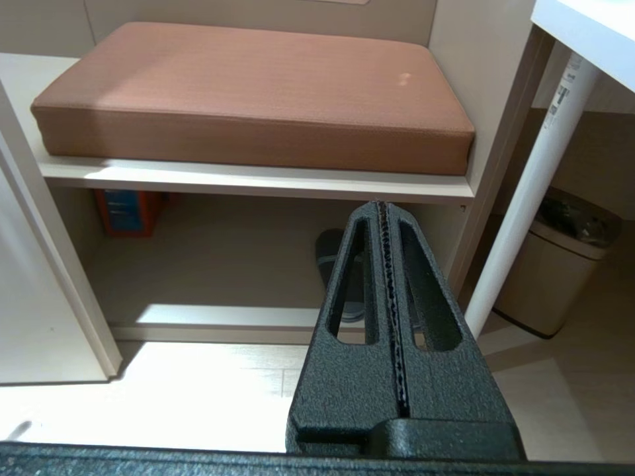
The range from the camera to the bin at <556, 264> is thirty-three inches.
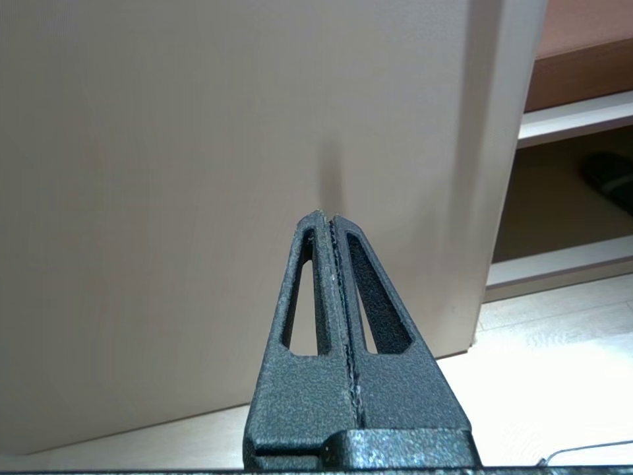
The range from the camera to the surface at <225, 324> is twenty-five inches.
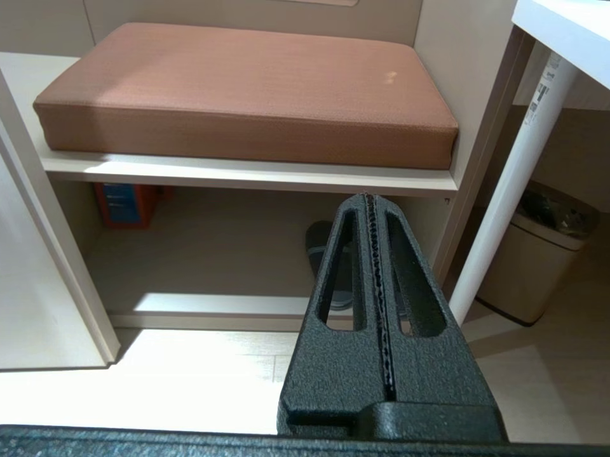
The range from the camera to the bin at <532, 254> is thirty-three inches.
